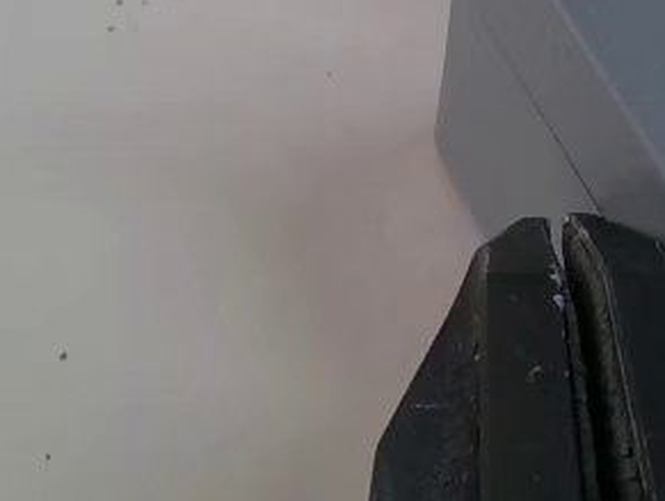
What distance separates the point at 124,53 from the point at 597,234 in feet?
0.29

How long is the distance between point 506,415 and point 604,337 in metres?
0.01

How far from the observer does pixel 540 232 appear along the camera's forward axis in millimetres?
88

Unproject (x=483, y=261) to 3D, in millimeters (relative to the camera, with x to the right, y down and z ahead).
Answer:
(14, 1, 84)

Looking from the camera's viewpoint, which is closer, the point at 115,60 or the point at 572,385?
the point at 572,385

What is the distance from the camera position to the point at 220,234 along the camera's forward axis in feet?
0.44

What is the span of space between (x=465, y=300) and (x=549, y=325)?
0.41 inches

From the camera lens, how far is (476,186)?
0.13 meters

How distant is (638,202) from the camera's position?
0.09 meters

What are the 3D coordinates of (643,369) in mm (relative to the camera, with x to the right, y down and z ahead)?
(24, 9, 67)

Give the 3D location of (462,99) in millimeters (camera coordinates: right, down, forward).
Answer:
(18, -20, 120)

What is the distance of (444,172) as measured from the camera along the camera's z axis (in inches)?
5.49

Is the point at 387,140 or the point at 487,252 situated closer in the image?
the point at 487,252

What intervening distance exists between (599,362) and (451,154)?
6.6cm

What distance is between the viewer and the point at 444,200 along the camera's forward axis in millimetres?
138

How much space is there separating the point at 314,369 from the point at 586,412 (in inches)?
2.53

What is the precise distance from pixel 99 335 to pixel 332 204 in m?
0.04

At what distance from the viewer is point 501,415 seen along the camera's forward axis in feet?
0.21

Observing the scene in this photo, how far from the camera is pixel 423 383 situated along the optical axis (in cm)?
7.1

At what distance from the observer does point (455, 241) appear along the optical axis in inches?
5.33

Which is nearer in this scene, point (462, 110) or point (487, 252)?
point (487, 252)
